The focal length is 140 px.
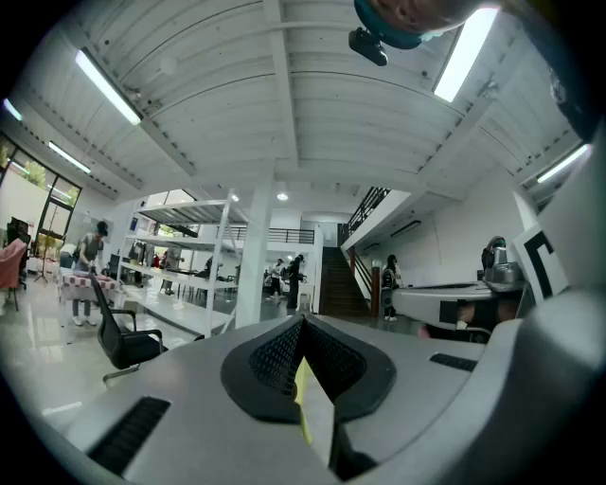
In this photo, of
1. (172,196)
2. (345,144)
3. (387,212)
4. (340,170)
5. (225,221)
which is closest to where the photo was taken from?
(225,221)

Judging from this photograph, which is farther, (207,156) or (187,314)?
(207,156)

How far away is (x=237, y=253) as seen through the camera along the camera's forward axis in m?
1.58

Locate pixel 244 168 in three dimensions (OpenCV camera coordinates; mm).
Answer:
(-852, -1176, 1986)

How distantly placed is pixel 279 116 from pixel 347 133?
0.82m

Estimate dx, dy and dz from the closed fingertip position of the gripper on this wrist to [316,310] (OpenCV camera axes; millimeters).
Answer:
(376, 1471, 3021)

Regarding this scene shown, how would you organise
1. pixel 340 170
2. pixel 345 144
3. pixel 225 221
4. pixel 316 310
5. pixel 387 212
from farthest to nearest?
pixel 316 310 → pixel 387 212 → pixel 340 170 → pixel 345 144 → pixel 225 221

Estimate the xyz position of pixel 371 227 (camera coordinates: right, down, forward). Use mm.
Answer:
(1831, -421, 3442)

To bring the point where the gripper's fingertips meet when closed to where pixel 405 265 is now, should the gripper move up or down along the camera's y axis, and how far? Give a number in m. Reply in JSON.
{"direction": "down", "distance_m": 0.507}

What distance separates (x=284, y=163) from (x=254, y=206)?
0.80 metres

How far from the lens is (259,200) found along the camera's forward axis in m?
1.78

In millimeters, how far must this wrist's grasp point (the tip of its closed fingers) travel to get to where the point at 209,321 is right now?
1370

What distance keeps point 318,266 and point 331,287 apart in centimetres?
99.5

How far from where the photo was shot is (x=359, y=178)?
185.8cm

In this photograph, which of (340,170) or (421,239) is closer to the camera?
(340,170)

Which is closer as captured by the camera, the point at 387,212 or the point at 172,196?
the point at 387,212

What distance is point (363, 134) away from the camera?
140.6cm

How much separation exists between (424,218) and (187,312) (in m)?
4.58

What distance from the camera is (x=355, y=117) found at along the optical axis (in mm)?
1214

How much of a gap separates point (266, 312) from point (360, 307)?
232.2cm

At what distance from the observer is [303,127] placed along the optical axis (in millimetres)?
1427

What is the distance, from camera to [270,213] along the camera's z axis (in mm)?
1914

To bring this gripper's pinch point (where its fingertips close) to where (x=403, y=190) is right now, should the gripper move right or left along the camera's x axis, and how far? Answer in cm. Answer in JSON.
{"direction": "right", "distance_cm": 164.3}

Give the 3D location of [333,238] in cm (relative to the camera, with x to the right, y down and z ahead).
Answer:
(161.8, -28.9, 678.7)

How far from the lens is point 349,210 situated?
652.3 cm

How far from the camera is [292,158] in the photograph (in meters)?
1.73

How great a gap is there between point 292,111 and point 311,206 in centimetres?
584.3
